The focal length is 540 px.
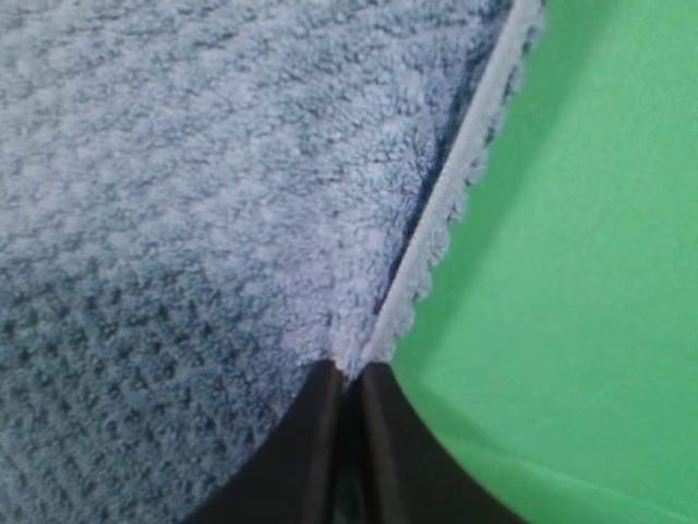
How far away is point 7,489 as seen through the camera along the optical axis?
140mm

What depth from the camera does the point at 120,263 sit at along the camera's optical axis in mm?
129

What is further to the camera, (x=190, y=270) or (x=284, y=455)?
(x=190, y=270)

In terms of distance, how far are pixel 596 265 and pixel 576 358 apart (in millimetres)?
22

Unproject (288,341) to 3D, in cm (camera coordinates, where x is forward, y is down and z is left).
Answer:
(12.6, 2.2, 1.4)

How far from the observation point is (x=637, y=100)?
114 millimetres

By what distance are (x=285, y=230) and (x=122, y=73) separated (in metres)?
0.051

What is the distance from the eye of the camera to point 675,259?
11.8 cm

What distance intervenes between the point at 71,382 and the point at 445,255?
0.097 m

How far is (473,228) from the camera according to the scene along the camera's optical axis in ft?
0.396

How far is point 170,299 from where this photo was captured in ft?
0.421

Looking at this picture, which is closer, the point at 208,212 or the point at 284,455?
the point at 284,455

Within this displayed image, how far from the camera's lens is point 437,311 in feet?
0.407

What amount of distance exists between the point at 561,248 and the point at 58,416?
12.8 cm

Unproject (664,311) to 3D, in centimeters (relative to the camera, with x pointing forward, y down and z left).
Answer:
(11.9, 1.4, -7.0)

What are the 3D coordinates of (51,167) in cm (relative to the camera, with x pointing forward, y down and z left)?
(12.8, -1.9, 7.0)

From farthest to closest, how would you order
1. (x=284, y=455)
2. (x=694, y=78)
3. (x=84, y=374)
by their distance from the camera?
1. (x=84, y=374)
2. (x=694, y=78)
3. (x=284, y=455)

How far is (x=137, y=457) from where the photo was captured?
0.441ft

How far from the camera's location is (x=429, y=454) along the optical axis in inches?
3.20

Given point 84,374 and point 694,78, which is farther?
point 84,374

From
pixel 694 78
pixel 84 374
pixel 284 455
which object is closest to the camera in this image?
pixel 284 455

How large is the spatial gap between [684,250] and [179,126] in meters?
0.115
